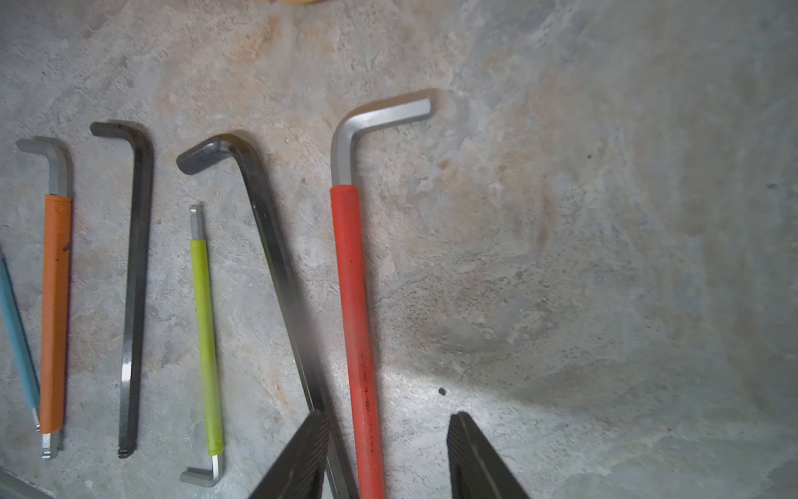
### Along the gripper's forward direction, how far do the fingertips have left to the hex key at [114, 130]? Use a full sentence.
Counting only the direction the gripper points, the hex key at [114, 130] is ahead of the jaw tips by 0.122 m.

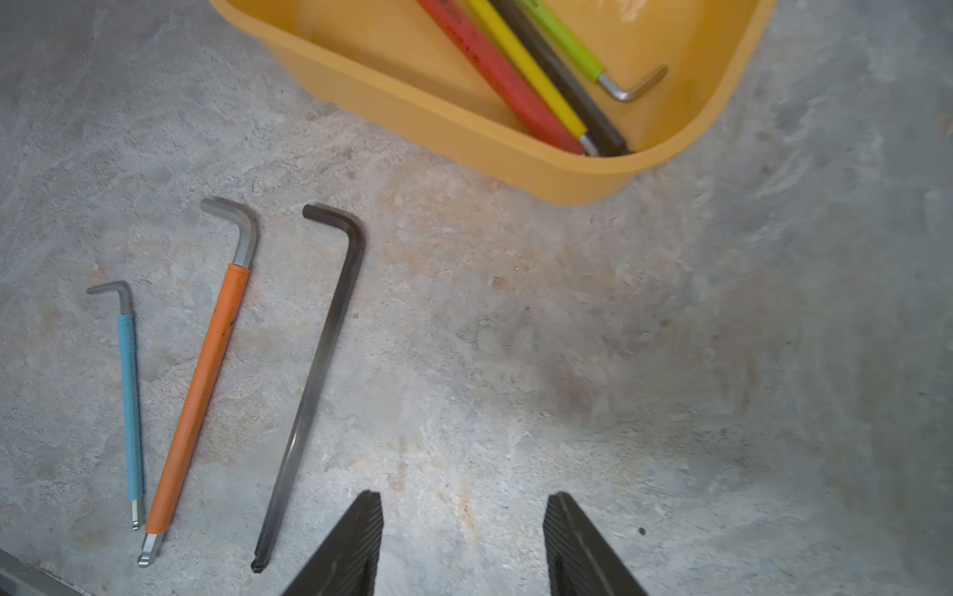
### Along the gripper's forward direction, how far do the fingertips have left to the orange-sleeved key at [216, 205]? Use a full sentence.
Counting only the direction the gripper points, the orange-sleeved key at [216, 205] is ahead of the jaw tips by 0.159 m.

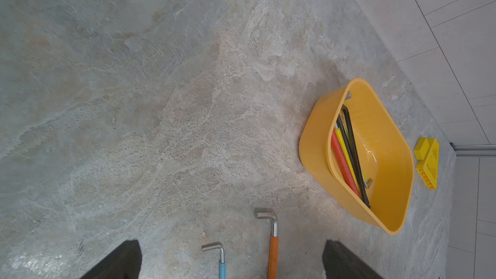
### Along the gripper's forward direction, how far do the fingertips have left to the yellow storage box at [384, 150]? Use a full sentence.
Counting only the direction the gripper points, the yellow storage box at [384, 150] is ahead of the jaw tips by 0.282 m.

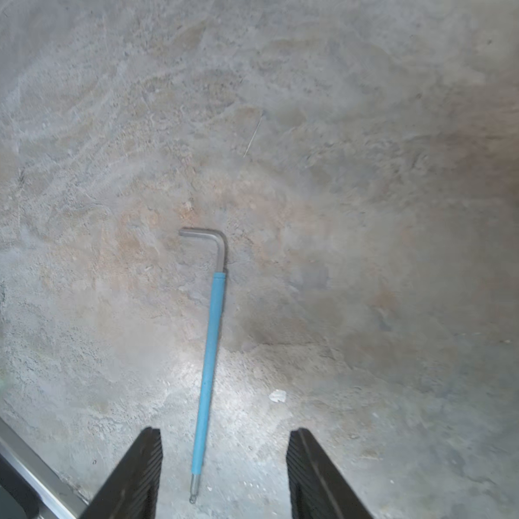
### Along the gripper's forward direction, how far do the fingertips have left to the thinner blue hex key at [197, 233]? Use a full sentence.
Counting only the direction the gripper points, the thinner blue hex key at [197, 233] is ahead of the jaw tips by 0.105 m.

